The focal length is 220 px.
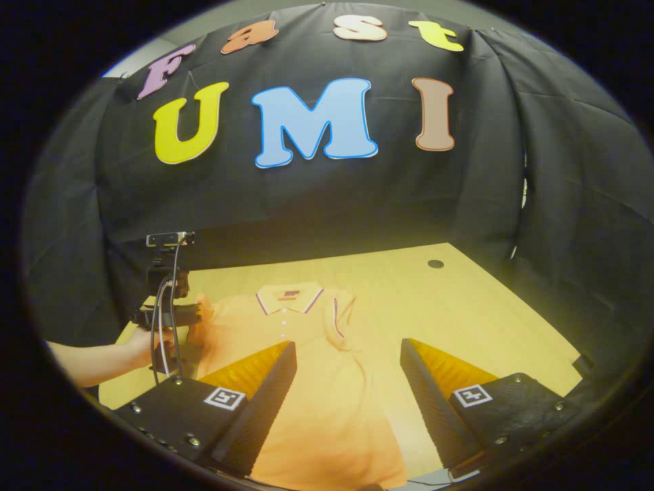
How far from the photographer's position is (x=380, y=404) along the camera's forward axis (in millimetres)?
243

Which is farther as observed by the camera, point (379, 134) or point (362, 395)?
point (379, 134)

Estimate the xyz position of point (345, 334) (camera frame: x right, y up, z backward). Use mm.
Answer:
(33, -200, -398)

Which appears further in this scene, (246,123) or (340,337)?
(246,123)

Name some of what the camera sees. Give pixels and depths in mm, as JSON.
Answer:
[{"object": "shirt", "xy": [313, 408], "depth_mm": 245}]

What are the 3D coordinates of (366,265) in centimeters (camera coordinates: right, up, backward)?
(12.0, -7.0, -66.1)

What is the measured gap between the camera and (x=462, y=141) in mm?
536

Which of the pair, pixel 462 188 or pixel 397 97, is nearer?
pixel 397 97

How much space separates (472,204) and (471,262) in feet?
0.773

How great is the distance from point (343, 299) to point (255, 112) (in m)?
0.632

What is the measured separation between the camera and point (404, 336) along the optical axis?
1.239ft

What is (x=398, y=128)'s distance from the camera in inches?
20.65

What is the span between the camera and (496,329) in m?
0.326

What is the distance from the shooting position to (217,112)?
18.72 inches

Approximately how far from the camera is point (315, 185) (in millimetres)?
607

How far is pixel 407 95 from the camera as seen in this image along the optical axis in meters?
0.467

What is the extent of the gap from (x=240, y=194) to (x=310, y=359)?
53.1cm

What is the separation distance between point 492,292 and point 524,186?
51.0 cm
